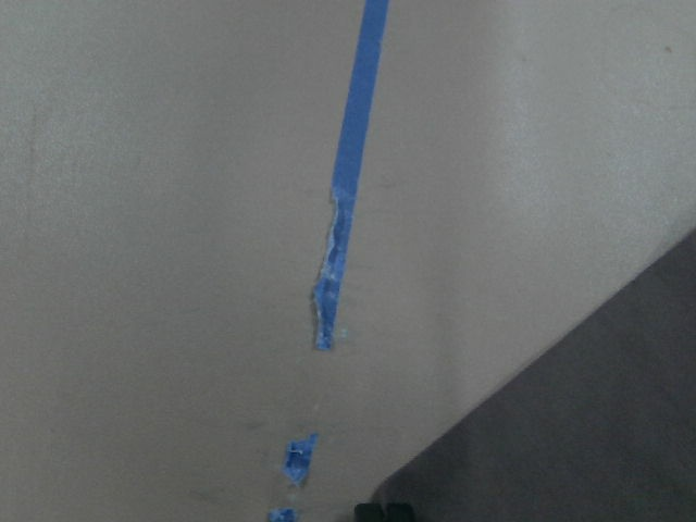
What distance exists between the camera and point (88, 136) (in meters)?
0.200

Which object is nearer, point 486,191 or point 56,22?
point 486,191

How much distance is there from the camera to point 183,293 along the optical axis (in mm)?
180

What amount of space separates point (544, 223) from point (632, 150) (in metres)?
0.047

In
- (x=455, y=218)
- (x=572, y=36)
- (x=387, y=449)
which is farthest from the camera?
(x=572, y=36)

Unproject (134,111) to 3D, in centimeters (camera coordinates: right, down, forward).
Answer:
(-8.6, -6.1, 20.3)

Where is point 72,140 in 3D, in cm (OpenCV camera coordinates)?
(-10.9, -4.9, 20.0)

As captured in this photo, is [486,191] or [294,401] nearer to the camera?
[294,401]

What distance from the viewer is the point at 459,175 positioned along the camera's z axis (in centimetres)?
19.1

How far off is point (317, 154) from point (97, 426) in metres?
0.123

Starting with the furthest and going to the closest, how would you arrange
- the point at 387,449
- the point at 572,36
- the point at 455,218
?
the point at 572,36, the point at 455,218, the point at 387,449

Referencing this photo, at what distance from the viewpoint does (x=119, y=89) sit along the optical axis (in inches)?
8.12

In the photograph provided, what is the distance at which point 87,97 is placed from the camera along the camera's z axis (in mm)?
206

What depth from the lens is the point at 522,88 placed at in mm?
202

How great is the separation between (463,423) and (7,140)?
8.04 inches

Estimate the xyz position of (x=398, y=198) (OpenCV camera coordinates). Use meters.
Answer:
(0.019, -0.025, 0.189)

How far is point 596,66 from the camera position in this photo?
0.671ft

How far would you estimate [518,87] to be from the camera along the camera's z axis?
20.2cm

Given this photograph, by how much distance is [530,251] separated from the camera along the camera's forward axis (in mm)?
182

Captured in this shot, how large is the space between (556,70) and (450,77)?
1.69 inches

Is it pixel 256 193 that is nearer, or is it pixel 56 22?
pixel 256 193

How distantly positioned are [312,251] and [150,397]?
0.243ft

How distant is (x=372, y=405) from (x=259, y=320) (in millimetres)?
48
